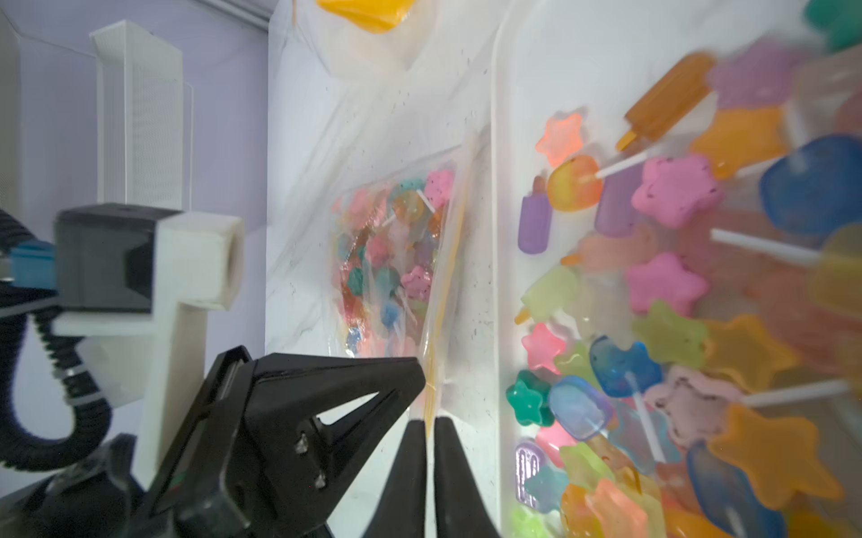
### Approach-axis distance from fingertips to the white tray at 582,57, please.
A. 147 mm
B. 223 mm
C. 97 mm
C

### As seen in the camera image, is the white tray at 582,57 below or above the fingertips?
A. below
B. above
B

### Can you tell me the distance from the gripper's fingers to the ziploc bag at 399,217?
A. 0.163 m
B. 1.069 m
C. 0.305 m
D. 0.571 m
A

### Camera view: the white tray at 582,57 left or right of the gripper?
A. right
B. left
A

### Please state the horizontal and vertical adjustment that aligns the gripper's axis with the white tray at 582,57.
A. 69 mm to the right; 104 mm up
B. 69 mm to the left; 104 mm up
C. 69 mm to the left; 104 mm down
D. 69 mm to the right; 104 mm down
A

